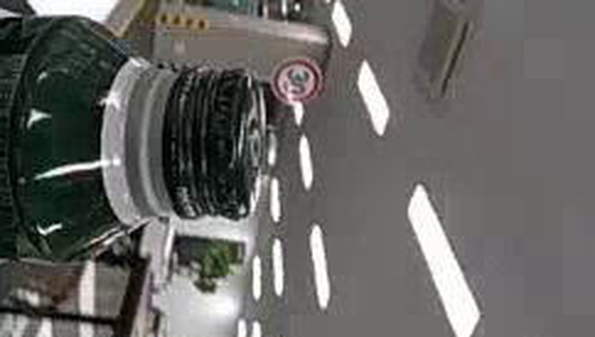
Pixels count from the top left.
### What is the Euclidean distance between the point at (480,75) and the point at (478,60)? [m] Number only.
0.12

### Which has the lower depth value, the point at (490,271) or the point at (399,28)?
point at (490,271)

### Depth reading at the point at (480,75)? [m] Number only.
3.61

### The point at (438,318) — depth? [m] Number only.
3.82

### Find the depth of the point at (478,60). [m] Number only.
3.66

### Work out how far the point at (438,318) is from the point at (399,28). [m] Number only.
2.88

